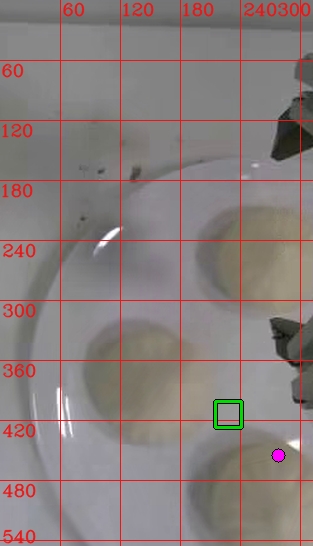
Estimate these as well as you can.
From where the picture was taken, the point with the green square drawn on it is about 0.30 metres away.
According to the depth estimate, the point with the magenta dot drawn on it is 0.30 metres from the camera.
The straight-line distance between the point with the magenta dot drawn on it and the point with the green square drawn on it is 0.04 metres.
